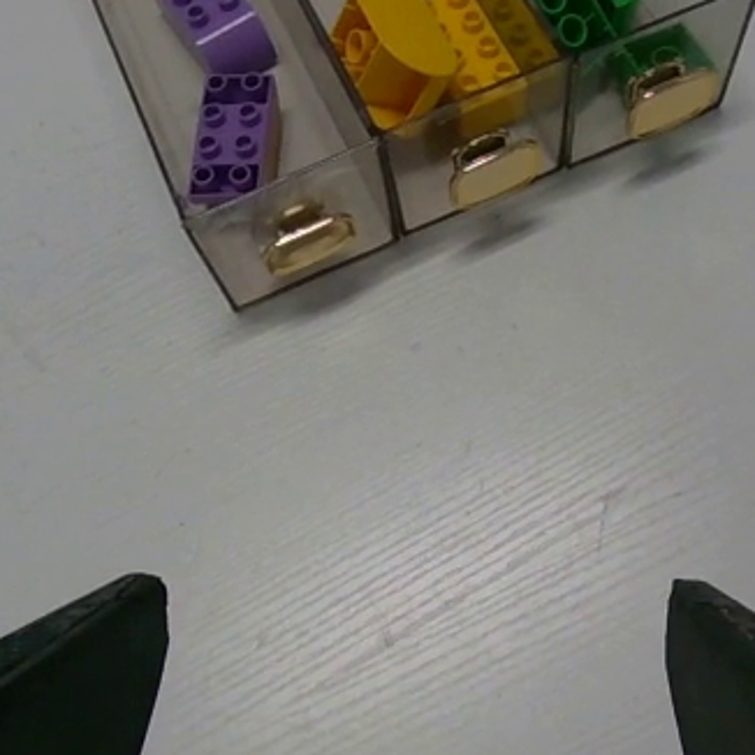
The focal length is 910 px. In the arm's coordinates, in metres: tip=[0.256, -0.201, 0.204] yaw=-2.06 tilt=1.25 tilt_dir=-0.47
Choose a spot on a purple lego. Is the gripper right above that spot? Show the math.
Purple lego: at (207, 8)
Where the gripper would land: (454, 731)
Gap right in the image ≈ -0.113 m
Gap up in the image ≈ 0.318 m
Image right, in the arm's axes = (cos(yaw), sin(yaw)) = (cos(-2.06), sin(-2.06)) = (-0.470, -0.883)
Image up, in the arm's axes = (-sin(yaw), cos(yaw)) = (0.883, -0.470)
Move = gap right × image right + gap up × image up = -0.113 × (-0.470, -0.883) + 0.318 × (0.883, -0.470) = (0.334, -0.050) m
Target = tip + move = (0.256, -0.201) + (0.334, -0.050) = (0.590, -0.251) m
Length of the move = √(0.334² + (-0.050)²) = 0.338 m
Lined up (within 0.02 m)? 0.338 ≥ 0.02, so no
